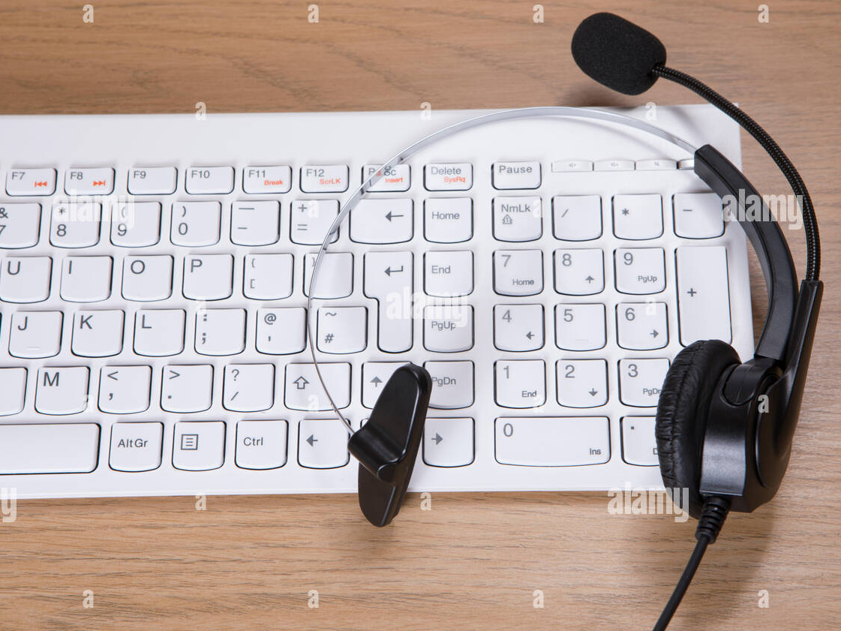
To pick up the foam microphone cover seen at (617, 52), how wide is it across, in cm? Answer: 2.3 cm
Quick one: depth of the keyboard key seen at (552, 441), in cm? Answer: 27.8 cm
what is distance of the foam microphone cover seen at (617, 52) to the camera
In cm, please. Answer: 30.4 cm
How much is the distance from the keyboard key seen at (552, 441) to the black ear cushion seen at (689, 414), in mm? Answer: 43 mm
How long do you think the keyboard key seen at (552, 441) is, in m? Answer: 0.035 m
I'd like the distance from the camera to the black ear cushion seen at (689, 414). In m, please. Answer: 0.255 m
